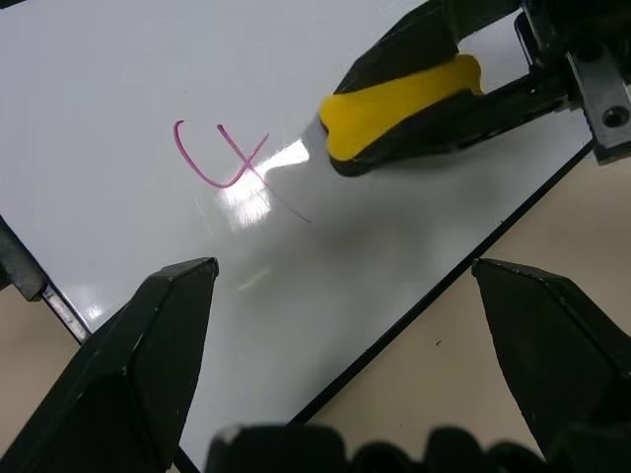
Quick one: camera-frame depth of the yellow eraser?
15.7 cm
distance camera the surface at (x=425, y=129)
13.7 cm
